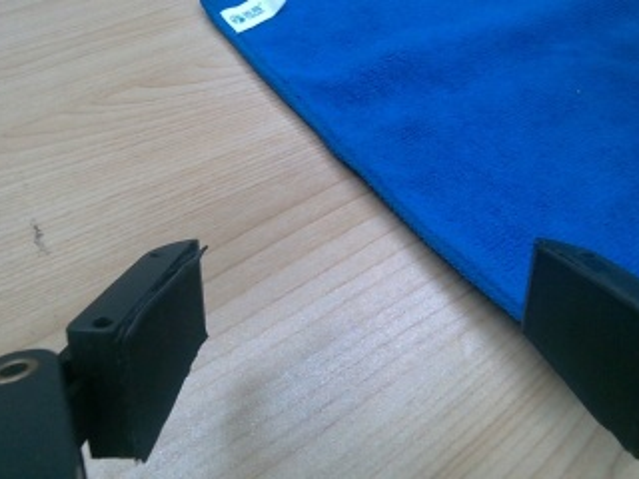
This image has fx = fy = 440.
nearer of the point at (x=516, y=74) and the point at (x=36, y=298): The point at (x=36, y=298)
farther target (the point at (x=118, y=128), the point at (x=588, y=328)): The point at (x=118, y=128)
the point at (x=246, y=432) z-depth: 5 inches
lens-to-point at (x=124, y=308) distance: 3 inches
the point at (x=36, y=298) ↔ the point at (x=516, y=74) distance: 9 inches
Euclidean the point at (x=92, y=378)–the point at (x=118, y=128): 6 inches
